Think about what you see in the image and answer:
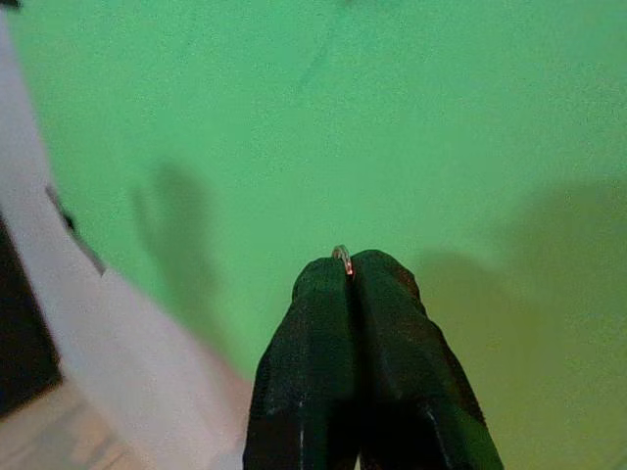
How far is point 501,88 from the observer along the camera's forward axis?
0.107 metres

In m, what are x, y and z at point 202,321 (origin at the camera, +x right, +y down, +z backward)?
(-0.088, 0.071, -0.312)

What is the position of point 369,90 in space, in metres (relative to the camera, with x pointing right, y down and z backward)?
(0.019, -0.047, -0.133)

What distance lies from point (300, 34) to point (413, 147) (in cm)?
5.8

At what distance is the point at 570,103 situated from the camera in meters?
0.099

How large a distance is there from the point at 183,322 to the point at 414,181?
27.0cm

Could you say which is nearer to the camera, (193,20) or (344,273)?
(344,273)

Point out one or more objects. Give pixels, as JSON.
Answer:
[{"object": "small metal key ring", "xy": [342, 257]}]

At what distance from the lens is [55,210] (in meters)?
0.477

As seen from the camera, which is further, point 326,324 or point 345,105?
point 345,105

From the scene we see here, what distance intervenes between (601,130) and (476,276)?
0.183 ft

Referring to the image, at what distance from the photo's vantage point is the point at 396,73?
0.408 ft

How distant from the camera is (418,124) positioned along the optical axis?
127 millimetres

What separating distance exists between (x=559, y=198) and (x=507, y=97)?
3.1 cm

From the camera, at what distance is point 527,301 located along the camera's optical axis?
0.409 feet

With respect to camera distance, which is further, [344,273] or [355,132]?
[355,132]

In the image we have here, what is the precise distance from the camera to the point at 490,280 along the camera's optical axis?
0.427ft

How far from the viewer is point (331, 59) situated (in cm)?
13.7
